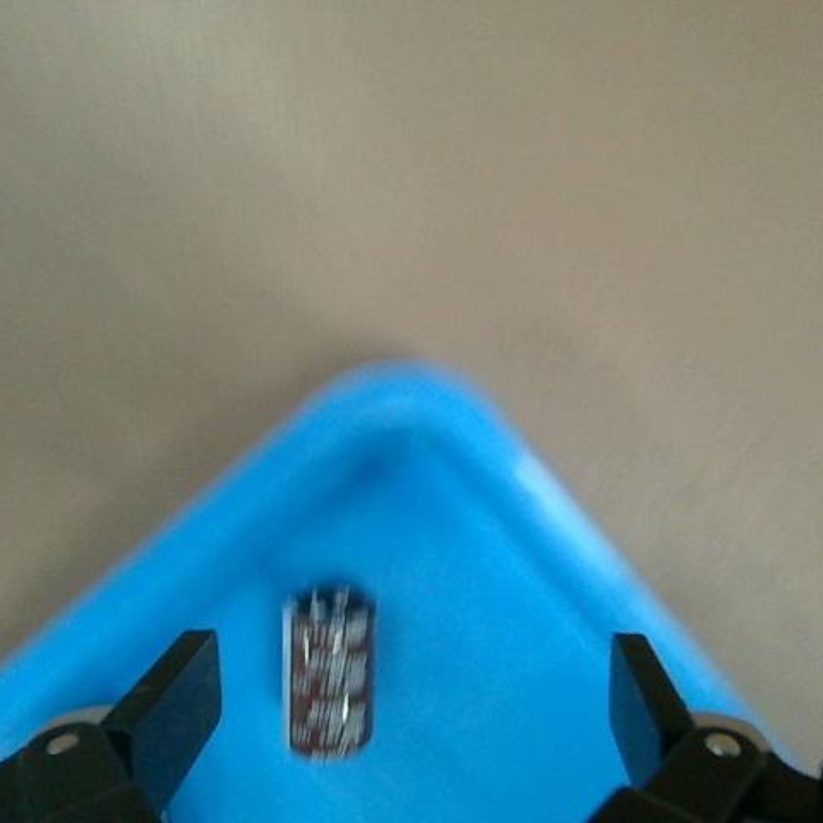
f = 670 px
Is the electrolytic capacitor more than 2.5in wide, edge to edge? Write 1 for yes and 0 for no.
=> 0
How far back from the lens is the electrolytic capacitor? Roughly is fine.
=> approximately 8in
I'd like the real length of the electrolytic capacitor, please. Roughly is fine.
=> approximately 2in
